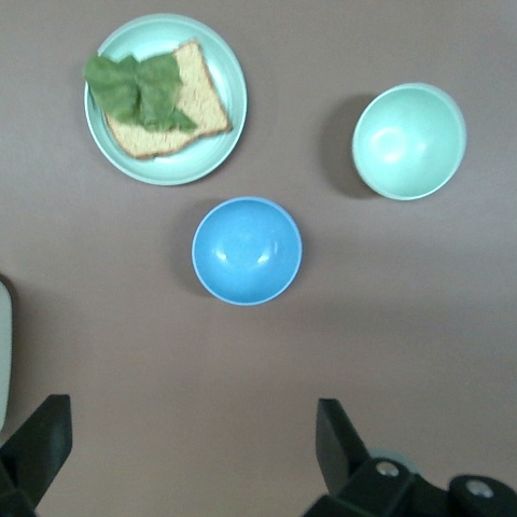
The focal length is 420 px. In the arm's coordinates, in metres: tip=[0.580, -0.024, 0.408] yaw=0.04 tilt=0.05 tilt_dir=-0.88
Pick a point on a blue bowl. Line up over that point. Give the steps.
Blue bowl: at (247, 241)
Spot straight below the gripper: (205, 277)
Error right in the image ≈ 0.057 m
Error up in the image ≈ 0.041 m
Image right, in the arm's axes = (cos(yaw), sin(yaw)) = (cos(0.04), sin(0.04)) = (0.999, 0.040)
Image up, in the arm's axes = (-sin(yaw), cos(yaw)) = (-0.040, 0.999)
Move = error right * image right + error up * image up = 0.057 * (0.999, 0.040) + 0.041 * (-0.040, 0.999) = (0.055, 0.043) m
New position = tip + move = (0.580, -0.024) + (0.055, 0.043) = (0.635, 0.019) m
Length of the move = sqrt(0.055^2 + 0.043^2) = 0.070 m
Already lined up (within 0.02 m)? 0.070 >= 0.02, so no
